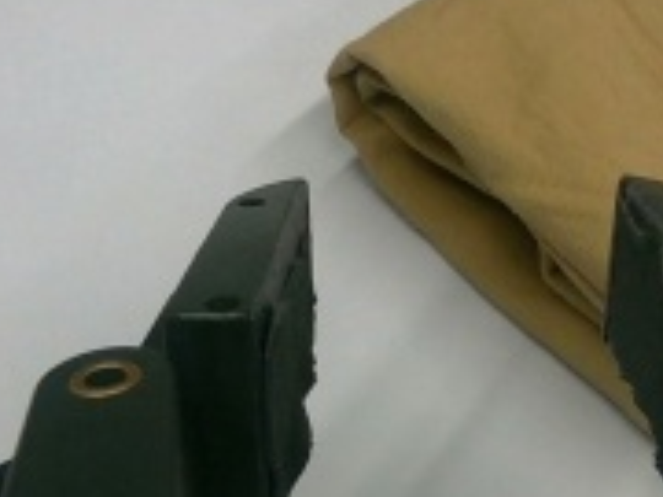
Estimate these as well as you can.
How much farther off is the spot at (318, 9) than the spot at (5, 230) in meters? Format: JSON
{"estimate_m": 0.043}
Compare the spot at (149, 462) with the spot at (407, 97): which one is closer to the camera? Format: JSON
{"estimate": "spot at (149, 462)"}
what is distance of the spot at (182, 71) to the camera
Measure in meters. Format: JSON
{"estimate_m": 0.200}
